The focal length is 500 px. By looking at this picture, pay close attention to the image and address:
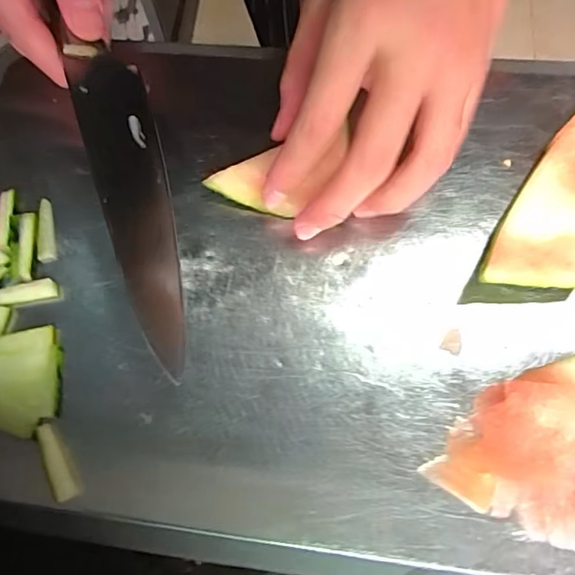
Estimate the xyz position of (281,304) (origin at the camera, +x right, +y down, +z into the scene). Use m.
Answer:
(-0.003, 0.009, 0.250)

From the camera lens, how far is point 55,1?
24.6cm

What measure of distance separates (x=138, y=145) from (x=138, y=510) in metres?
0.171

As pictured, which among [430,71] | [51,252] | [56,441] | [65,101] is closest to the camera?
[430,71]

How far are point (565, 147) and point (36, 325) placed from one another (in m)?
0.276

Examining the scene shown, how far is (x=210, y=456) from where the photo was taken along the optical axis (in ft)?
0.751

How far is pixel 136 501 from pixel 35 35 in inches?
8.90

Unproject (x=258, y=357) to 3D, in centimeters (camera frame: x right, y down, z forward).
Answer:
(-1.4, 3.4, 24.2)

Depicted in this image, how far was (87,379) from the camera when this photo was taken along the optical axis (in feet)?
0.787

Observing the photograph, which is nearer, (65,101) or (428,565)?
(428,565)

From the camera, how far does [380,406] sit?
232 millimetres

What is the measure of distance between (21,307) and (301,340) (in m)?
0.144

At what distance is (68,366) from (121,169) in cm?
9.9

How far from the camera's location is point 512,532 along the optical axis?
215 millimetres

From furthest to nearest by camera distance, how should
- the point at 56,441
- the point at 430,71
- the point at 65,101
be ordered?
1. the point at 65,101
2. the point at 56,441
3. the point at 430,71

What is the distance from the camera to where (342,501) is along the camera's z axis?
0.220 m

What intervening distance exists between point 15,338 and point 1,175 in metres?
0.097

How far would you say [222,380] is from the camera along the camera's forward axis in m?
0.238

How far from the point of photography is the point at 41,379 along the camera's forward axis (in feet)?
0.780

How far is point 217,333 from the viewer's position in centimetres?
24.6

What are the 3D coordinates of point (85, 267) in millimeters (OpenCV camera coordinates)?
(-105, -10, 258)

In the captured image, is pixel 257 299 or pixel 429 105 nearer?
pixel 429 105
